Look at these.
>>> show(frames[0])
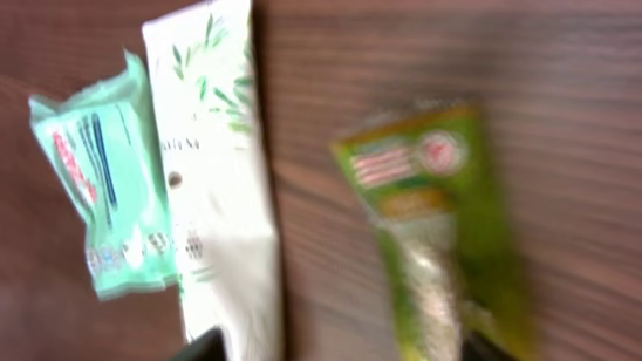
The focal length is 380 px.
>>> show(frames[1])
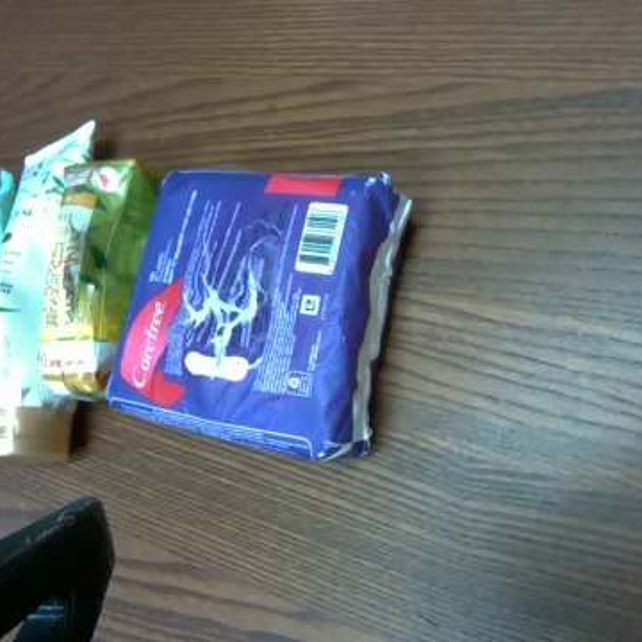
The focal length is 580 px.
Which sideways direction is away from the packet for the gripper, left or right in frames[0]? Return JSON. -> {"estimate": "right"}
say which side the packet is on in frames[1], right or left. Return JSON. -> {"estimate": "left"}
